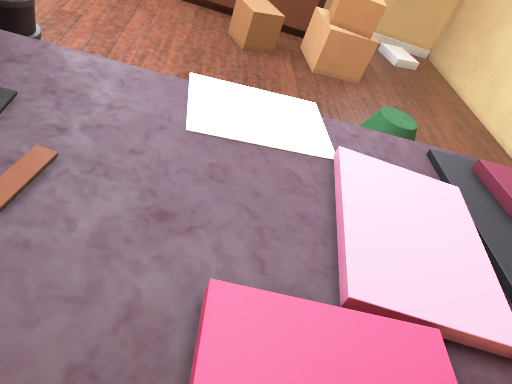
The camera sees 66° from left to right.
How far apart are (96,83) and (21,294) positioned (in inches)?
17.36

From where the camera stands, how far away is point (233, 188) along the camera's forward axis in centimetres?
62.2

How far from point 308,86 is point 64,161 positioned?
2581 millimetres

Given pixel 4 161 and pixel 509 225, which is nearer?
pixel 4 161

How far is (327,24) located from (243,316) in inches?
117.54

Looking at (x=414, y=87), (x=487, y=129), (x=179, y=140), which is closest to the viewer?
(x=179, y=140)

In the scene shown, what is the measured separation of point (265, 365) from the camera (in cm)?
39.4

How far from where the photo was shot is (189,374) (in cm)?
39.5

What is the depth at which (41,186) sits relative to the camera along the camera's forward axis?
0.510m

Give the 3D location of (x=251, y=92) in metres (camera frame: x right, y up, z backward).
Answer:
(-0.010, 0.219, -0.869)

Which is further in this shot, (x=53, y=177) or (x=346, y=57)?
(x=346, y=57)

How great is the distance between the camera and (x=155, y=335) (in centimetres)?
41.3

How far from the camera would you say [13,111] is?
597 mm

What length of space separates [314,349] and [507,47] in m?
3.912

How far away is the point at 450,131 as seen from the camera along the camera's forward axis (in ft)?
10.299

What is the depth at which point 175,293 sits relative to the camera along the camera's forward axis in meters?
0.456

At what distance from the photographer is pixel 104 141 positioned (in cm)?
61.0

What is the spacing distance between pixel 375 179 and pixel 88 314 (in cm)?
51.8

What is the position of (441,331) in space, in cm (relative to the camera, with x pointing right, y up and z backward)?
(24.4, -18.3, -51.8)

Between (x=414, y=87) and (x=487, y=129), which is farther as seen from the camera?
(x=414, y=87)

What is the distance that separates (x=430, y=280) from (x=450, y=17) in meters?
4.570

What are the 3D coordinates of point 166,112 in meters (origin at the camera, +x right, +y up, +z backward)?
(-0.163, 0.145, -0.719)

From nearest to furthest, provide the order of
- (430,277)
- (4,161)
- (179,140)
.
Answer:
(4,161), (430,277), (179,140)
